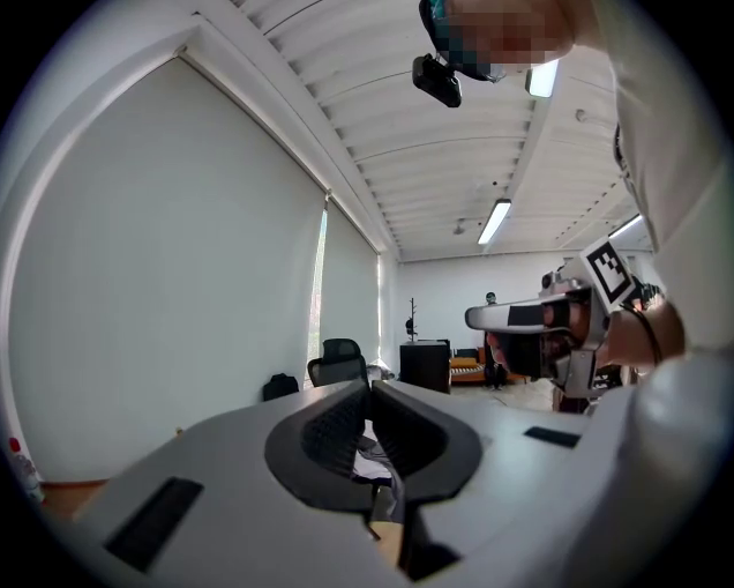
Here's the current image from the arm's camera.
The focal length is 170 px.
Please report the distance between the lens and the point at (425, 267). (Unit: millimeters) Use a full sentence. From where the picture was taken, the point at (425, 267) is about 4017 mm away.
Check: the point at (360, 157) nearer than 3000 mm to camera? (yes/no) yes
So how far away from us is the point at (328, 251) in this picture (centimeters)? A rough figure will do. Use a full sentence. From the viewpoint of this photo, the point at (328, 251) is 179 cm away.
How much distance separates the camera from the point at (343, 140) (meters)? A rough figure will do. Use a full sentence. The point at (343, 140) lies at roughly 1.43 m from the camera.
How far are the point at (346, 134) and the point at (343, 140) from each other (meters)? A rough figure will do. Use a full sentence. In the real scene, the point at (346, 134) and the point at (343, 140) are separated by 0.08 m, point to point.
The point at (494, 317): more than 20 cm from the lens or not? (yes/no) no
